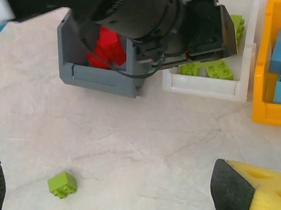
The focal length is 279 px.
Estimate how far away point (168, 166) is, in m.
0.391
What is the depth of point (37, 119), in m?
0.538
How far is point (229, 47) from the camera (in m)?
0.274
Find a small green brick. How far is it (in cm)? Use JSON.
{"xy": [62, 184], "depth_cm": 40.1}
